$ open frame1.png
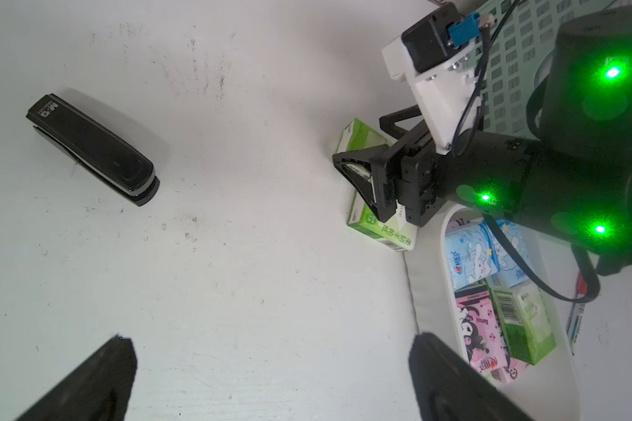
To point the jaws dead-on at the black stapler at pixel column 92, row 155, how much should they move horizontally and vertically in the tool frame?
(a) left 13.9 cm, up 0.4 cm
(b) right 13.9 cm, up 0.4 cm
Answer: (a)
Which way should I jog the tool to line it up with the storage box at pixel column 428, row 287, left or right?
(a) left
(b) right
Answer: (b)
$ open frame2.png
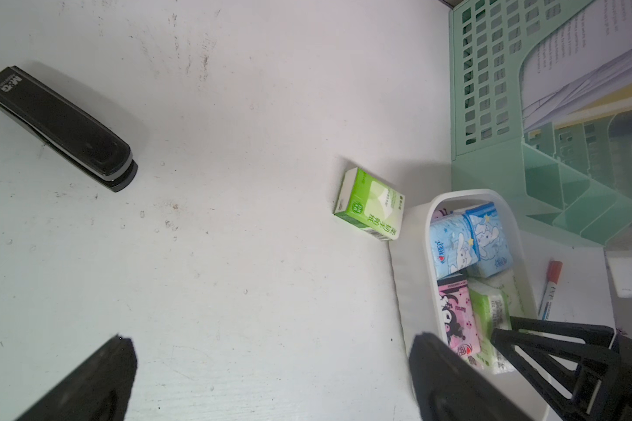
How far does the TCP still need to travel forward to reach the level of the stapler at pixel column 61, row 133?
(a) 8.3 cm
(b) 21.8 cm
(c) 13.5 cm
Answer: (c)
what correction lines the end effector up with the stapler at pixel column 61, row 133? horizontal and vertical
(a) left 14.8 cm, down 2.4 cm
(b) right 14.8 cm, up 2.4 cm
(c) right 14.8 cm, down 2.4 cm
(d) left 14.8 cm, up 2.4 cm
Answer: (d)
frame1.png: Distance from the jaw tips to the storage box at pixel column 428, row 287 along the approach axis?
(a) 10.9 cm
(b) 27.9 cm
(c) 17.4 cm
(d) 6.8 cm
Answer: (c)
